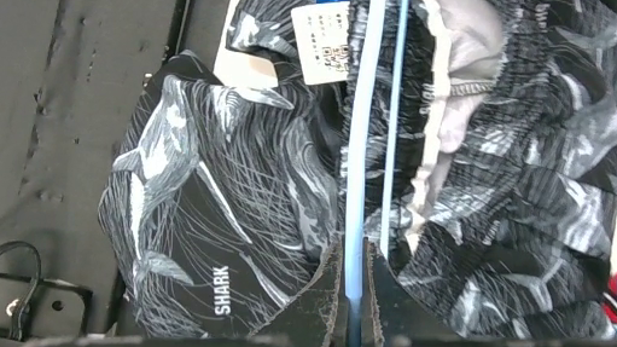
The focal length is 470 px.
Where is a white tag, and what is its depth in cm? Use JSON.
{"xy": [320, 23], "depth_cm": 24.9}
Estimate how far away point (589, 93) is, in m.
0.275
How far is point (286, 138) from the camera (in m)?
0.242
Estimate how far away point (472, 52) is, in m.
0.247
